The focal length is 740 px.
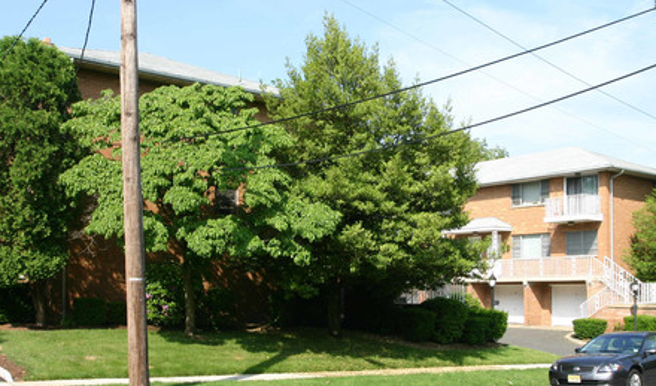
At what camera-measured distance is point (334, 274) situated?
1969 centimetres

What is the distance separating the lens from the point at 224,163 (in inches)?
661

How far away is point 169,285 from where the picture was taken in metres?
21.2

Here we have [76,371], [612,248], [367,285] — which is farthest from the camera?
[612,248]

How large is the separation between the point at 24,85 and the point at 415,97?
10203 mm

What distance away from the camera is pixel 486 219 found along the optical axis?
126 feet

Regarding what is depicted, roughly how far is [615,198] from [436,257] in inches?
748

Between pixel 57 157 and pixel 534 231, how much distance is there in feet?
83.1

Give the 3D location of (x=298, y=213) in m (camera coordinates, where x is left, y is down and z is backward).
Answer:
(0.69, 0.49, -17.35)

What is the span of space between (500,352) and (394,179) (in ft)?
26.9

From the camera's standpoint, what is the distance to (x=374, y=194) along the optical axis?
1814 centimetres

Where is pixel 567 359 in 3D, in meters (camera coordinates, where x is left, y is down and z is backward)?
(-5.28, 3.69, -16.38)

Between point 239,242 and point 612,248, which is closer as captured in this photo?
point 239,242

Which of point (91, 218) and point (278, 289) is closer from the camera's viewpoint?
point (91, 218)

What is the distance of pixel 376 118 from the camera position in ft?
63.1

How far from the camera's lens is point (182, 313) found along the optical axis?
840 inches

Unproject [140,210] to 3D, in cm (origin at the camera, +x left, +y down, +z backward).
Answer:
(307, 29, -1203)

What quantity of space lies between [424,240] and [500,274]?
787 inches

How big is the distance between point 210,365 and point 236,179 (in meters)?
4.28

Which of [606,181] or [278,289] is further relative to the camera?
[606,181]

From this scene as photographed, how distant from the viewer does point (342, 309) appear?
26.0 m

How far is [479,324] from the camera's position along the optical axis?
966 inches

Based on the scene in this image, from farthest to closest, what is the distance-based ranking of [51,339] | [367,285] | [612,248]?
[612,248] → [367,285] → [51,339]
